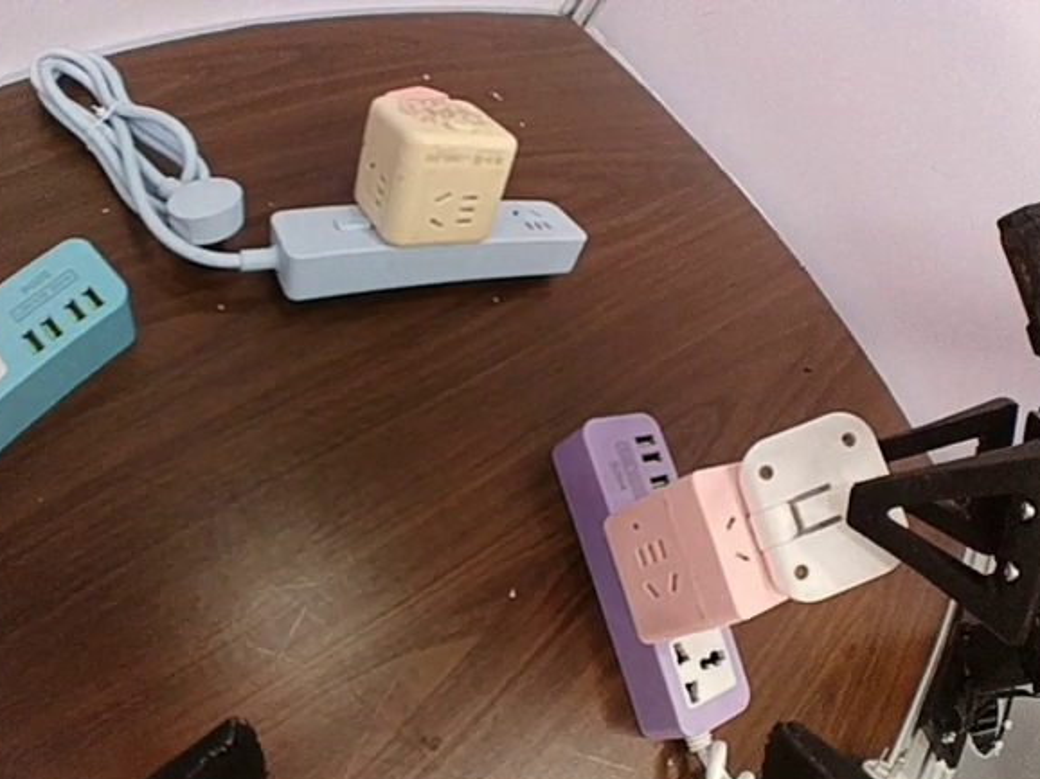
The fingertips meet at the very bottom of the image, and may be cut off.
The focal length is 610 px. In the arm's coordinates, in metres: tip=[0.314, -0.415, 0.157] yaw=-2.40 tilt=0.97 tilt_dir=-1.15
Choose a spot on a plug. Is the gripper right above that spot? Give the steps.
Plug: pixel (815, 506)
Where the gripper would land: (354, 742)
Gap right in the image ≈ 0.135 m
Gap up in the image ≈ 0.078 m
Image right, in the arm's axes = (cos(yaw), sin(yaw)) = (cos(-2.40), sin(-2.40)) = (-0.737, -0.675)
Image up, in the arm's axes = (-sin(yaw), cos(yaw)) = (0.675, -0.737)
Move = gap right × image right + gap up × image up = 0.135 × (-0.737, -0.675) + 0.078 × (0.675, -0.737) = (-0.047, -0.149) m
Goal = tip + move = (0.314, -0.415) + (-0.047, -0.149) = (0.267, -0.564) m
Distance to move = √((-0.047)² + (-0.149)²) = 0.156 m
Lined up (within 0.02 m)? 0.156 ≥ 0.02, so no
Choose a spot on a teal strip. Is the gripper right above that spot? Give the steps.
Teal strip: pixel (6, 360)
Where the gripper would land: (354, 742)
Gap right in the image ≈ -0.165 m
Gap up in the image ≈ 0.116 m
Image right, in the arm's axes = (cos(yaw), sin(yaw)) = (cos(-2.40), sin(-2.40)) = (-0.737, -0.675)
Image up, in the arm's axes = (-sin(yaw), cos(yaw)) = (0.675, -0.737)
Move = gap right × image right + gap up × image up = -0.165 × (-0.737, -0.675) + 0.116 × (0.675, -0.737) = (0.200, 0.026) m
Goal = tip + move = (0.314, -0.415) + (0.200, 0.026) = (0.514, -0.389) m
Distance to move = √(0.200² + 0.026²) = 0.202 m
Lined up (within 0.02 m)? 0.202 ≥ 0.02, so no
